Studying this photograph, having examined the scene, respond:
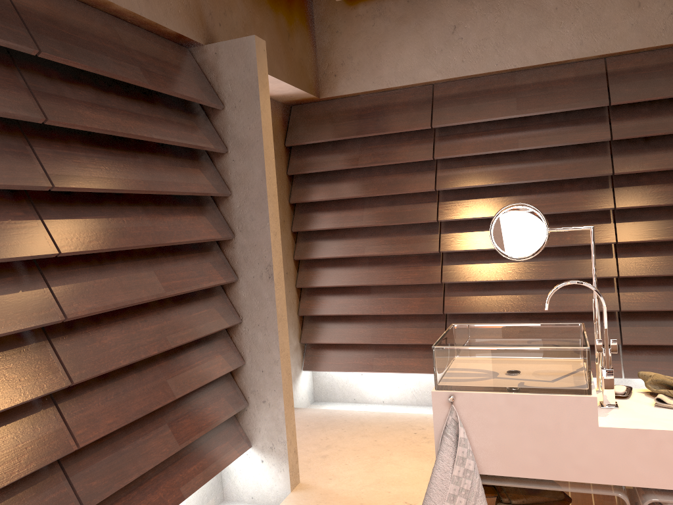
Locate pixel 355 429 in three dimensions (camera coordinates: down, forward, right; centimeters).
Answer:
(100, 332, 11)

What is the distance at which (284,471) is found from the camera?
2.59 meters

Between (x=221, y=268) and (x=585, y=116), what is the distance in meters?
2.22

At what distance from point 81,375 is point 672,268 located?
116 inches

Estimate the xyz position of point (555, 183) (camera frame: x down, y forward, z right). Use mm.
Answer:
(-399, 3387, 1274)

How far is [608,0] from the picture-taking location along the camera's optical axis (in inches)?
126

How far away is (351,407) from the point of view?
3.93 m

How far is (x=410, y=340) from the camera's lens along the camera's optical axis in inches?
145

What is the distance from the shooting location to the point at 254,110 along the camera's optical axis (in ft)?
8.24

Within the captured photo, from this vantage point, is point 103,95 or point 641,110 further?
point 641,110

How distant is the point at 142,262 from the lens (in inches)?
82.9

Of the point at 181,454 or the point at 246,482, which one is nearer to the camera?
the point at 181,454

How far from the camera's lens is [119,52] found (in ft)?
6.67

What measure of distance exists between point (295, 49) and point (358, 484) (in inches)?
96.6

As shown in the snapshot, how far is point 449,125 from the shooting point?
3.59m

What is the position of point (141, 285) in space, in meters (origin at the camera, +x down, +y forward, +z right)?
(0.11, 2.03, -0.68)

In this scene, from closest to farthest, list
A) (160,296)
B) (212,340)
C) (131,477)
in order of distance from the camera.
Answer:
1. (131,477)
2. (160,296)
3. (212,340)

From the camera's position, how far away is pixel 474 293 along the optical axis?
356cm

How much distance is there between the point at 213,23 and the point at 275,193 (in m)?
0.83

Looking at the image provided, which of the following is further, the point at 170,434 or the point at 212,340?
the point at 212,340

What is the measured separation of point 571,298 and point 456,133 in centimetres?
118

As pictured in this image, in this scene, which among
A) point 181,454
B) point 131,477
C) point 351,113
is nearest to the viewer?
point 131,477

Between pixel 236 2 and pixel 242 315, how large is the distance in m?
1.53
